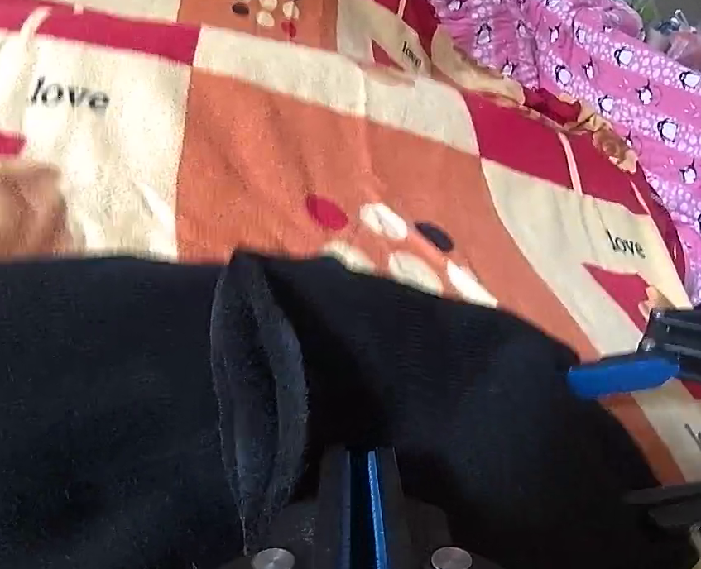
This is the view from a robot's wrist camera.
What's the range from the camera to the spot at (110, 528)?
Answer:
It's about 9.4 cm away.
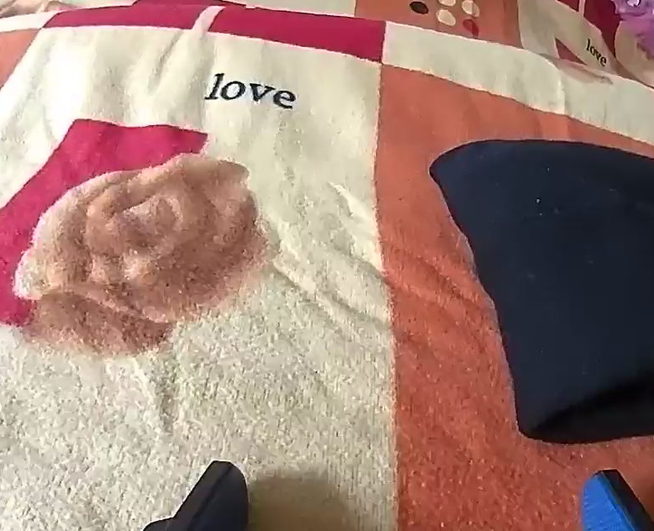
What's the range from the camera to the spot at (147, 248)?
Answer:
It's about 19.3 cm away.
